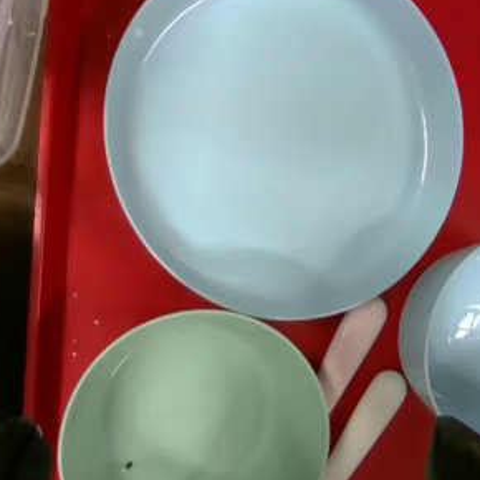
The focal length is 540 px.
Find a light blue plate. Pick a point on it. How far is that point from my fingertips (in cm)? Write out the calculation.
Where the fingertips would meet: pixel (233, 445), depth ≈ 9.5 cm
Light blue plate: pixel (283, 113), depth ≈ 28.0 cm
Ahead = object depth - fingertip depth = 28.0 - 9.5 = 18.5 cm
Right of the fingertips ≈ 2.4 cm
Down from the fingertips ≈ -10.7 cm
Straight-line distance = √(ahead² + right² + down²) = √(18.5² + 2.4² + (-10.7)²) = 21.5 cm
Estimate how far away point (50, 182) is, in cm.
24.8
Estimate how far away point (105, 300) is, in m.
0.267
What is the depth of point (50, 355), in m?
0.258
